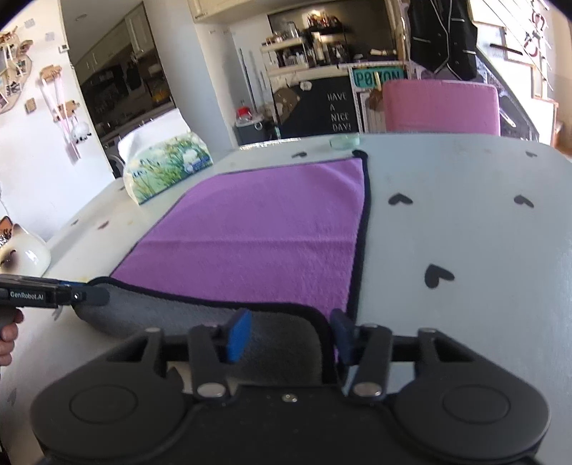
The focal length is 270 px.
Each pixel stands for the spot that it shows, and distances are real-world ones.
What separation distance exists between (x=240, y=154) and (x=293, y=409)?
21.28 inches

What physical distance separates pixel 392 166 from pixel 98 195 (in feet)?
2.676

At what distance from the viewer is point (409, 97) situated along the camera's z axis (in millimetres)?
1229

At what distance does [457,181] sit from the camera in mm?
275

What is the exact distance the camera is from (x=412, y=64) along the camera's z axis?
1244 mm

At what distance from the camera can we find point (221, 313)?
19.1 cm

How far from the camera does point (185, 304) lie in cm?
20.7

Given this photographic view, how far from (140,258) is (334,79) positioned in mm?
1776

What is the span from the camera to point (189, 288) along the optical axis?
230mm

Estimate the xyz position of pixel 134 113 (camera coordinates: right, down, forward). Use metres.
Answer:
(-1.790, -1.525, 2.362)

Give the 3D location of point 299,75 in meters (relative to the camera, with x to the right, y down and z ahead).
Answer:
(0.056, -1.226, 1.610)

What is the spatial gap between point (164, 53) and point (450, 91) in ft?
6.940

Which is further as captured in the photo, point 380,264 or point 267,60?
point 267,60

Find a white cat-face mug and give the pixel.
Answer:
(21, 250)

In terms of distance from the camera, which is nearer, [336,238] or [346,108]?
[336,238]

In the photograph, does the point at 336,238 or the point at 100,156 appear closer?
the point at 336,238

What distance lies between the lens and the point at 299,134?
6.327ft

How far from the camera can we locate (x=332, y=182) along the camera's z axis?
1.049 ft
